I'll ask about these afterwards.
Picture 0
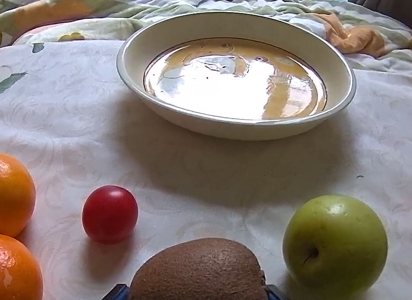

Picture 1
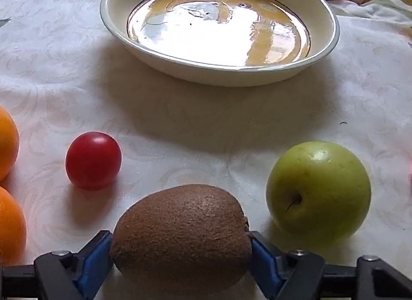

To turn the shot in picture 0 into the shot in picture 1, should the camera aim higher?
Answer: no
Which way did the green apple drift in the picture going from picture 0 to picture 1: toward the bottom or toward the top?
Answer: toward the top
